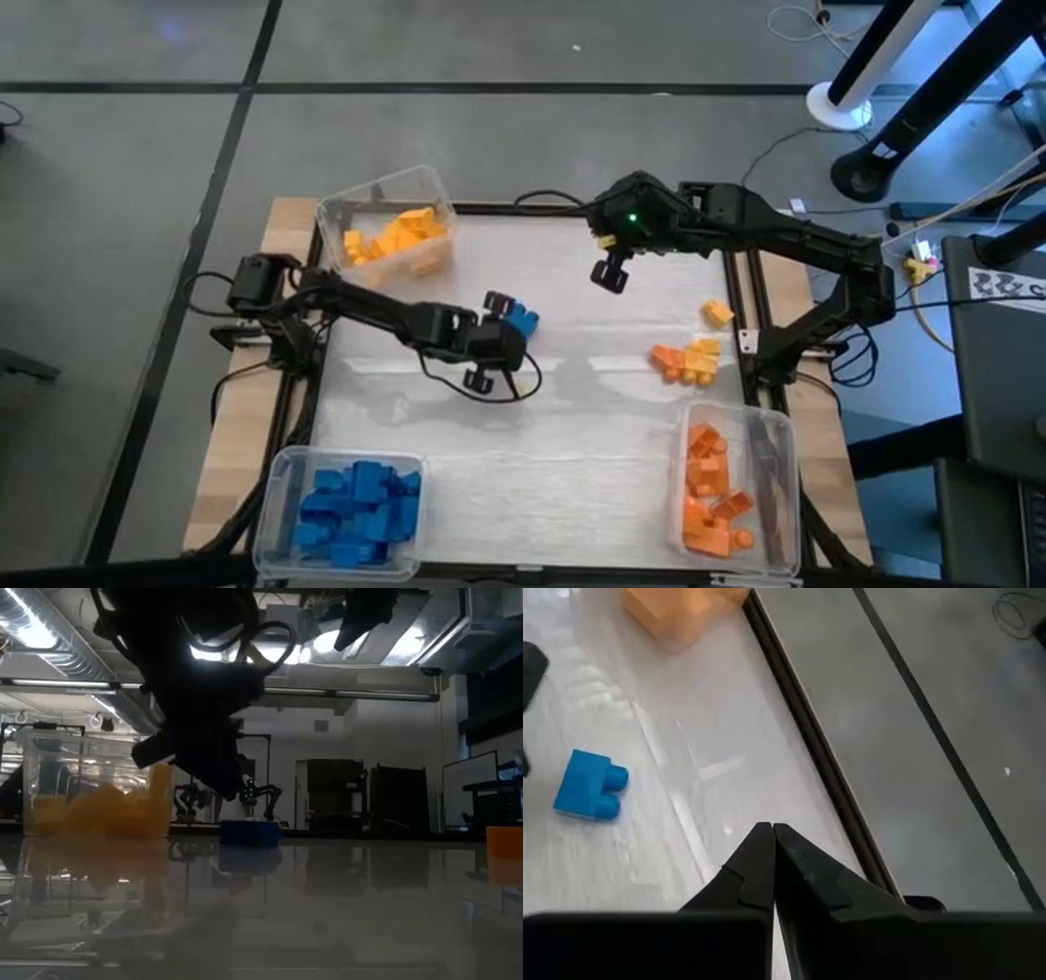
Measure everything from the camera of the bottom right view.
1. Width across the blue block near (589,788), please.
0.062 m
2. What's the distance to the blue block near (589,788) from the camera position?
0.353 m
